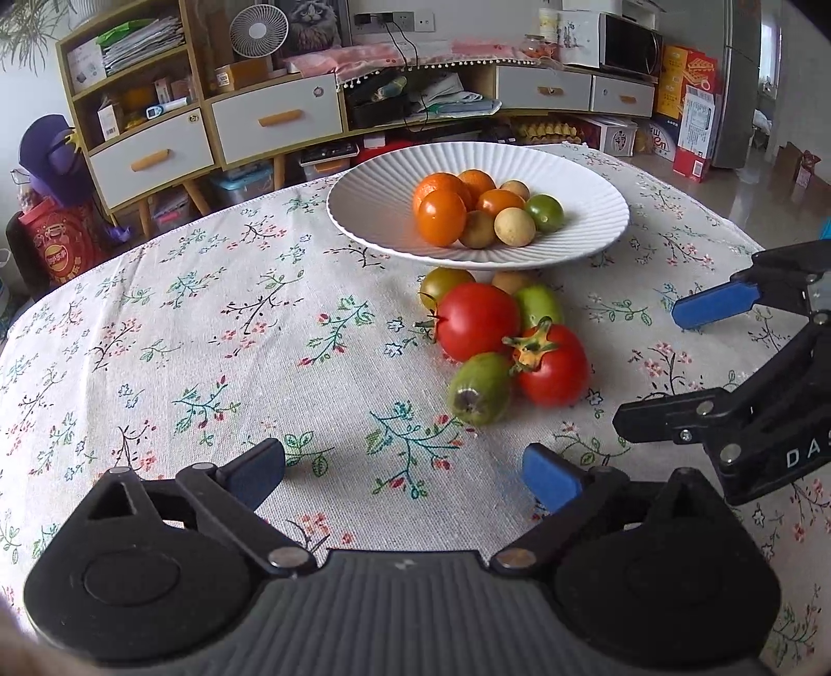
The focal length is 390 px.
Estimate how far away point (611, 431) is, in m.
0.156
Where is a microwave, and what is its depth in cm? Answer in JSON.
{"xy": [584, 48], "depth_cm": 106.4}
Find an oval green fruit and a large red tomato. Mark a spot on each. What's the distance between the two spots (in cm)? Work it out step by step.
Oval green fruit: at (480, 386), depth ≈ 15.2 cm
Large red tomato: at (477, 315), depth ≈ 17.3 cm
Gap in the image plane ≈ 3.0 cm
Depth gap = 17.3 − 15.2 = 2.1 cm
Distance = √(gap in the image plane² + depth gap²) = √(3.0² + 2.1²) = 3.7 cm
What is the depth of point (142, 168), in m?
0.819
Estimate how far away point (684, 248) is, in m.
0.248
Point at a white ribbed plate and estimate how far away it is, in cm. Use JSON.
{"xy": [367, 203], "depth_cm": 26.9}
